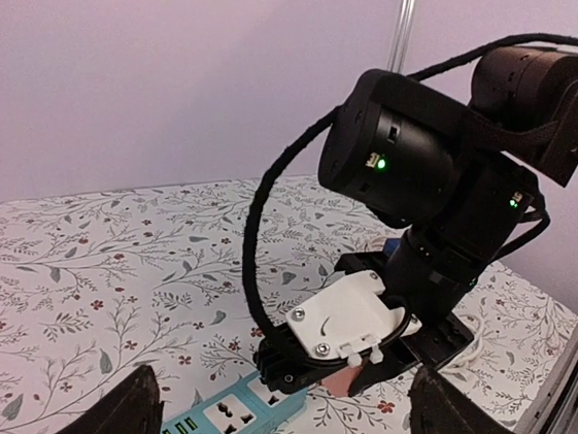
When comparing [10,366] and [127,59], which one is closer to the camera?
[10,366]

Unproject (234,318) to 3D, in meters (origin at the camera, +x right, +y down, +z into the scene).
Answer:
(-0.066, 0.122, 0.410)

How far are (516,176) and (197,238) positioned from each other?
0.47 metres

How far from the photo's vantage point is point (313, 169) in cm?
90.7

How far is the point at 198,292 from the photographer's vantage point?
439 mm

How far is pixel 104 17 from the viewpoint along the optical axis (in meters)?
0.48

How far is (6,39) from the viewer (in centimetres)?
40.0

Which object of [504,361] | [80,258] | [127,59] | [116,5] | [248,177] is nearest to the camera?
[504,361]

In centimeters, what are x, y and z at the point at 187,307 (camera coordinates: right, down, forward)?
(-12.4, 11.1, 40.9)

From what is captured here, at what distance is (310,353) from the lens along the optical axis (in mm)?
170

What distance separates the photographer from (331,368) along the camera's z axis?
6.73 inches

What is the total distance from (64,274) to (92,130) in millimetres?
295

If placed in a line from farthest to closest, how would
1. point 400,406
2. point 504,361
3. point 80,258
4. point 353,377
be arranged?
point 80,258 → point 504,361 → point 400,406 → point 353,377

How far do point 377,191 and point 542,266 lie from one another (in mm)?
691

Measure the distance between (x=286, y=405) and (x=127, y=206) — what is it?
1.540 feet

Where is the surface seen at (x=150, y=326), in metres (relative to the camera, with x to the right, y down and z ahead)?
(-0.157, 0.126, 0.369)

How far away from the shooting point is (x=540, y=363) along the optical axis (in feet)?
1.28

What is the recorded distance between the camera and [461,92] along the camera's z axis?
2.414ft

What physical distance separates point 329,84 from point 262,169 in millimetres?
264

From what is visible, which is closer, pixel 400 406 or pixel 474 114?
pixel 474 114

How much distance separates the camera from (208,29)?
0.59 meters

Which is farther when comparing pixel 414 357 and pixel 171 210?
pixel 171 210

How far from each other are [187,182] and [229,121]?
0.16 m
